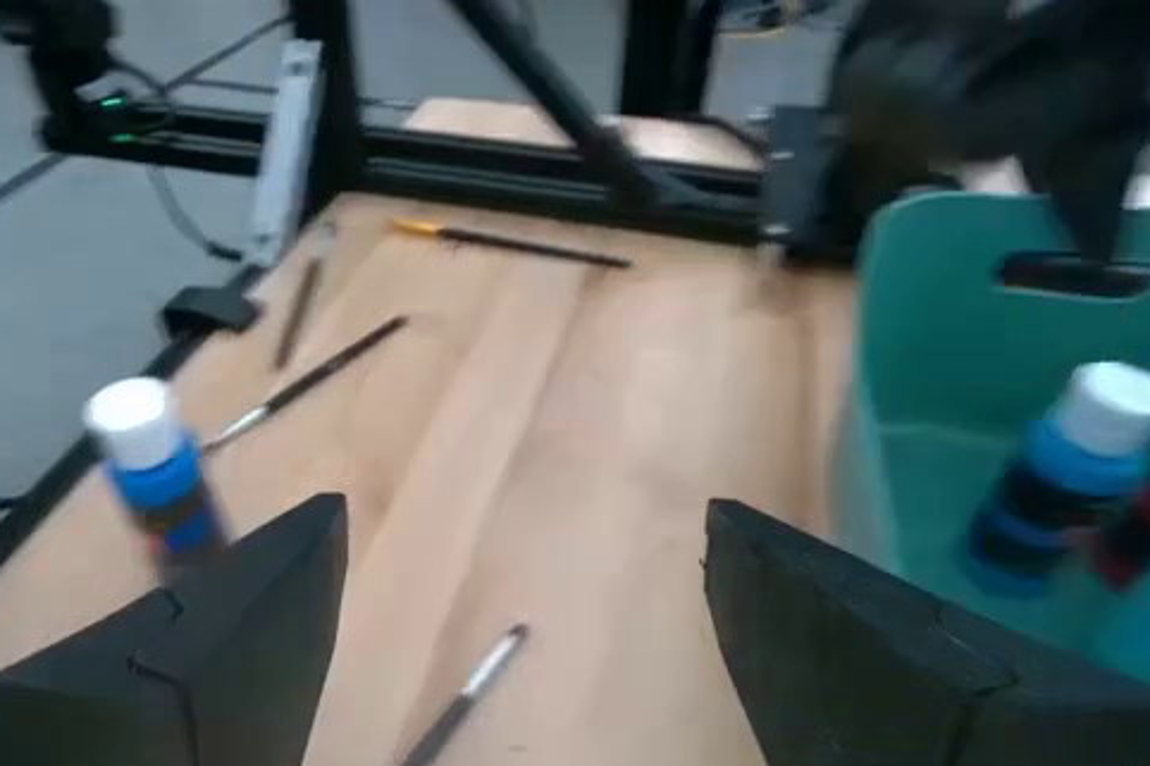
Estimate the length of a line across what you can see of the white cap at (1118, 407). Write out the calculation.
Real span ≈ 3.3 cm
Edge pixels: (1096, 454), (1138, 369)
Apparent span = √((1138 - 1096)² + (454 - 369)²) = 95 px
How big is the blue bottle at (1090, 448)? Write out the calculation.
Real span ≈ 10.0 cm
Edge pixels: (983, 586), (1149, 373)
Apparent span = √((1149 - 983)² + (586 - 373)²) = 270 px
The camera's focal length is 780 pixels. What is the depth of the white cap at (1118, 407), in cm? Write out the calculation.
Distance from the camera = focal length · real span / apparent span = 780 · 3.3 / 95 = 27.1 cm
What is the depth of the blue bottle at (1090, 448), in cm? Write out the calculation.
Distance from the camera = focal length · real span / apparent span = 780 · 10.0 / 270 = 28.9 cm
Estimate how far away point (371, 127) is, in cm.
59.4
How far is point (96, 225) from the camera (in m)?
2.20
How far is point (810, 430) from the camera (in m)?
0.39
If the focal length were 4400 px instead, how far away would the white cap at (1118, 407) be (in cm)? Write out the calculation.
Distance from the camera = focal length · real span / apparent span = 4400 · 3.3 / 95 = 152.8 cm
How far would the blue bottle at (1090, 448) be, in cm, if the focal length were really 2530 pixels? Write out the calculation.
Distance from the camera = focal length · real span / apparent span = 2530 · 10.0 / 270 = 93.7 cm
